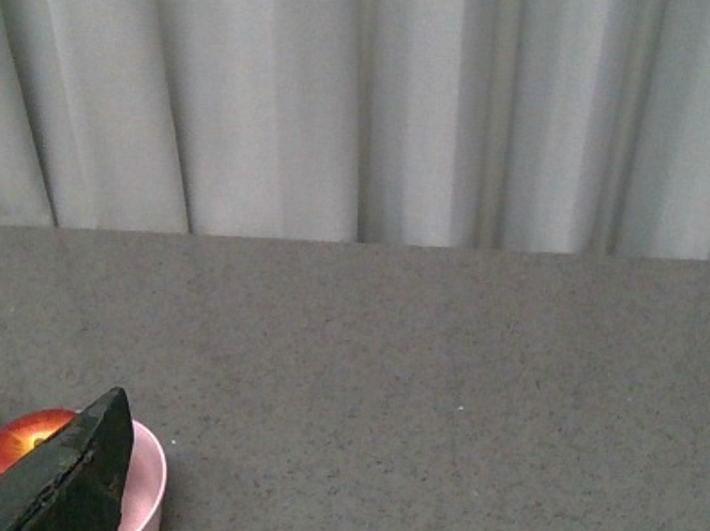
Q: how far the bowl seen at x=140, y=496 from gripper fingers
Measure in centimeters. Roughly is fine.
A: 37
